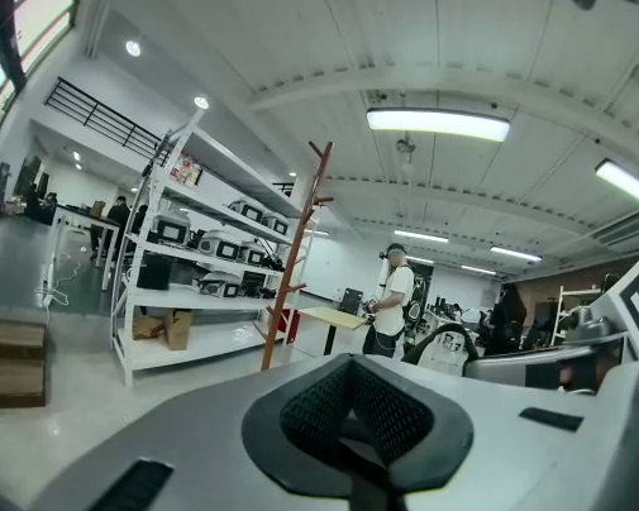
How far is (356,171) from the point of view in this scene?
9.745 ft

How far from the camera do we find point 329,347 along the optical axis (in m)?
1.900

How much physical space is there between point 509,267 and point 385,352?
5.998 meters

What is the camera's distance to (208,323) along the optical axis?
83.70 inches

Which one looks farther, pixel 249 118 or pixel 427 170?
pixel 427 170

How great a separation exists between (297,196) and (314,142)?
861 mm

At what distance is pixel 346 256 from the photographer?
582.7cm

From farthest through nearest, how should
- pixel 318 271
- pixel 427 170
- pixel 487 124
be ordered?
pixel 318 271
pixel 427 170
pixel 487 124

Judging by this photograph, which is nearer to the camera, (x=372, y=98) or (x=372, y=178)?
(x=372, y=98)

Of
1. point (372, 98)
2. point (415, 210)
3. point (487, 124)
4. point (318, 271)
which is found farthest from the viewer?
point (318, 271)

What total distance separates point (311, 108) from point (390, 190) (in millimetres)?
1733

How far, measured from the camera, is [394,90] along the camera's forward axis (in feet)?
4.422

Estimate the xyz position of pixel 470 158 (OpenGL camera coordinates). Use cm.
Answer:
(173.5, 118.6, -171.2)

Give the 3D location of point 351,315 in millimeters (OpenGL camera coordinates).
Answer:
(357, -697, -2111)

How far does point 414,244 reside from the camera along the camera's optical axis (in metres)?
5.361

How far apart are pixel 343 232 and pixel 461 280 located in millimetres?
4187

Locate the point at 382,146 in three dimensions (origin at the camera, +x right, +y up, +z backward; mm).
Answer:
(772, 1414, -2169)

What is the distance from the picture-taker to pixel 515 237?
9.112 feet

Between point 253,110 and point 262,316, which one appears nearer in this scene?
point 253,110

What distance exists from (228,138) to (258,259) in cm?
493.9

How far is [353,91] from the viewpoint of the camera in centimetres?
152.3

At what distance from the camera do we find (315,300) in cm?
623.7

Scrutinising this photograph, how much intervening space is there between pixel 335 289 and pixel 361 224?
7.214ft
